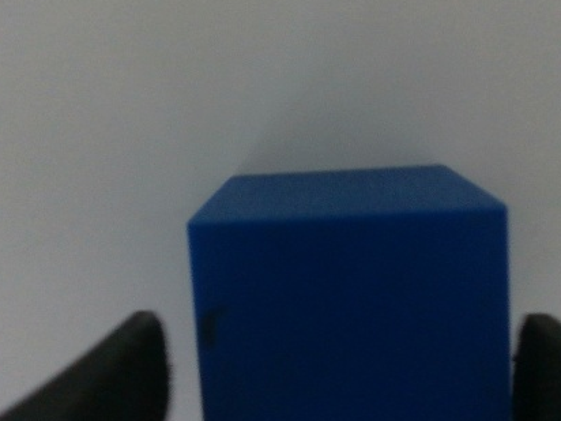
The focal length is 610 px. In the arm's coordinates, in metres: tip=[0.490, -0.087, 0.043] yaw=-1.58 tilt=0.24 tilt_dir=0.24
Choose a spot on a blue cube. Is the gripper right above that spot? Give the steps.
Blue cube: pixel (349, 300)
Going straight down, the gripper lands at: (342, 355)
Error right in the image: about 0.001 m
Error up in the image: about 0.014 m
Image right, in the arm's axes = (cos(yaw), sin(yaw)) = (cos(-1.58), sin(-1.58)) = (-0.009, -1.000)
Image up, in the arm's axes = (-sin(yaw), cos(yaw)) = (1.000, -0.009)
Move = error right * image right + error up * image up = 0.001 * (-0.009, -1.000) + 0.014 * (1.000, -0.009) = (0.014, -0.001) m
New position = tip + move = (0.490, -0.087) + (0.014, -0.001) = (0.504, -0.088) m
Length of the move = sqrt(0.014^2 + (-0.001)^2) = 0.014 m
Lined up (within 0.02 m)? 0.014 < 0.02, so yes
